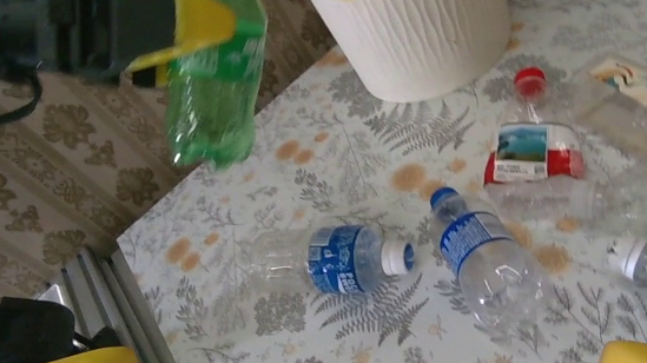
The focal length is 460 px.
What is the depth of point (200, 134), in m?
0.31
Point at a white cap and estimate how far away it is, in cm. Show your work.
Location: (396, 251)
Edges: (397, 241), (397, 275)
Span in pixels = 275 - 241 = 34 px
Actual span: about 3.0 cm
Depth = focal length * actual span / span in pixels = 460 * 3.0 / 34 = 40.6 cm
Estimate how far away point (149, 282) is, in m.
0.60
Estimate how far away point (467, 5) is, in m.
0.52
